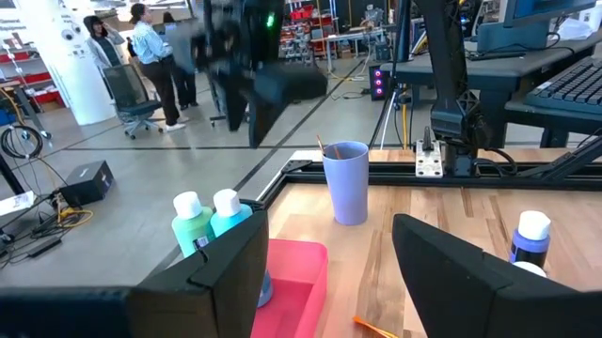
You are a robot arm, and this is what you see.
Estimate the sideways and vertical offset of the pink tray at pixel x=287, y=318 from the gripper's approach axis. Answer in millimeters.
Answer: left 31; down 248
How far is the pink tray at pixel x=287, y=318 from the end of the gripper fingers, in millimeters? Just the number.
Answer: 319
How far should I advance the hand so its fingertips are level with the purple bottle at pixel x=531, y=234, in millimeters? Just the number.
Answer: 190
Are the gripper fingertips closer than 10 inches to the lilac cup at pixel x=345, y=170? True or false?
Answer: False
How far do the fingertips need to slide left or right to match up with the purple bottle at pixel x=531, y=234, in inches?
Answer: right 9.4
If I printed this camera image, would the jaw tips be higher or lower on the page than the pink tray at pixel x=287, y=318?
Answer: Higher
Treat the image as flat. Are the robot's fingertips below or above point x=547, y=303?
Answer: Above
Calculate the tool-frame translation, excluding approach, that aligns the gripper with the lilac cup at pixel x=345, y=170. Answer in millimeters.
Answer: right 54; down 105
